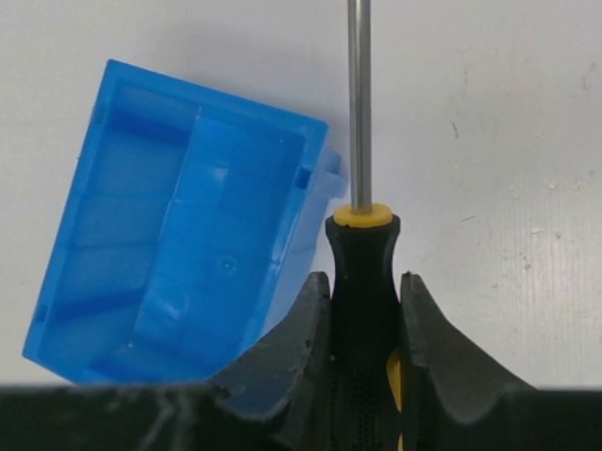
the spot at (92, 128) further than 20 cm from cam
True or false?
True
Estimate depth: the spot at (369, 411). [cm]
Approximately 13.4 cm
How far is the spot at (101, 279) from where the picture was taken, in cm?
Approximately 42.9 cm
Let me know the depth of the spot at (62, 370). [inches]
Approximately 16.6 in
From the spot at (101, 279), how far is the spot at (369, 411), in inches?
Approximately 13.2 in
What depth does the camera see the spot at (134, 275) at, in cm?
Approximately 46.9 cm
